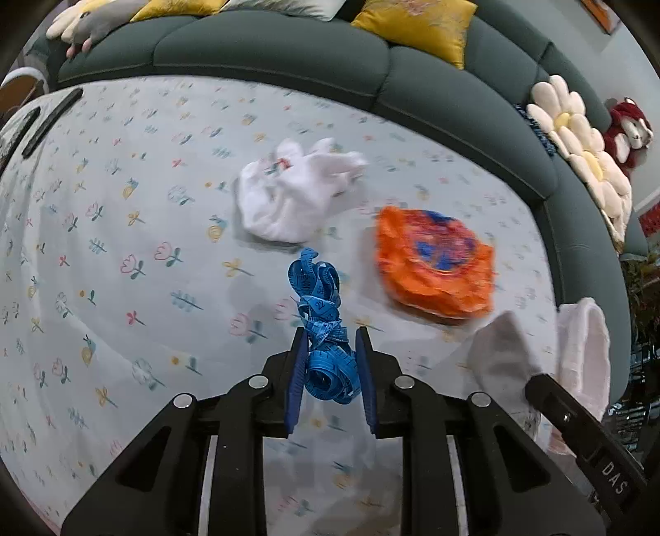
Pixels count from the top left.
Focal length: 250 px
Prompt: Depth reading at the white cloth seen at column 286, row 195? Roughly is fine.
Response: The camera is 16 centimeters from the white cloth seen at column 286, row 195.

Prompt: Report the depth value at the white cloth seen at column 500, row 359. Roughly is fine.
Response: 14 centimeters from the camera.

